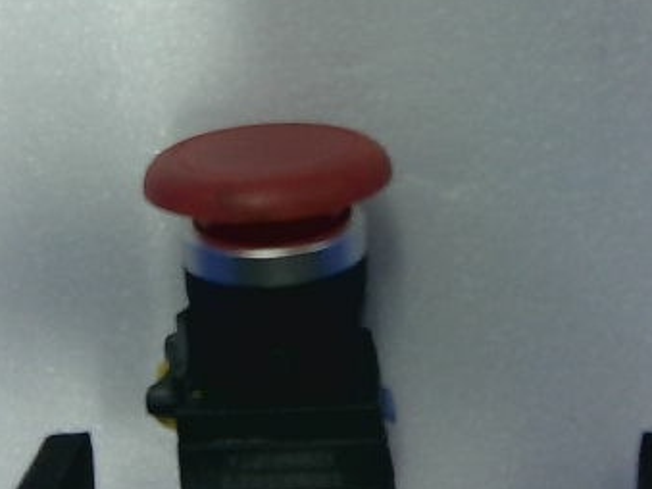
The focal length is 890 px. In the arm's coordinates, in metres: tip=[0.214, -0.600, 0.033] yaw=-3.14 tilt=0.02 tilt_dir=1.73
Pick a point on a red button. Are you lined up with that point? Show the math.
Red button: at (237, 180)
Spot straight below the gripper: (374, 450)
Gap right in the image ≈ -0.021 m
Gap up in the image ≈ 0.054 m
Image right, in the arm's axes = (cos(yaw), sin(yaw)) = (cos(-3.14), sin(-3.14)) = (-1.000, -0.002)
Image up, in the arm's axes = (-sin(yaw), cos(yaw)) = (0.002, -1.000)
Move = gap right × image right + gap up × image up = -0.021 × (-1.000, -0.002) + 0.054 × (0.002, -1.000) = (0.021, -0.054) m
Target = tip + move = (0.214, -0.600) + (0.021, -0.054) = (0.235, -0.654) m
Length of the move = √(0.021² + (-0.054)²) = 0.058 m
Lined up (within 0.02 m)? 0.058 ≥ 0.02, so no
